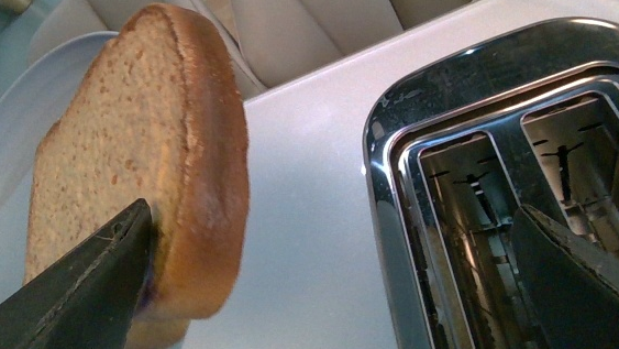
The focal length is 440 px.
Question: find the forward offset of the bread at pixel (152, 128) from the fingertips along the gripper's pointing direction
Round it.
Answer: Approximately 0.02 m

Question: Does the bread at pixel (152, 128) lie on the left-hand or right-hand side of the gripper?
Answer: Left

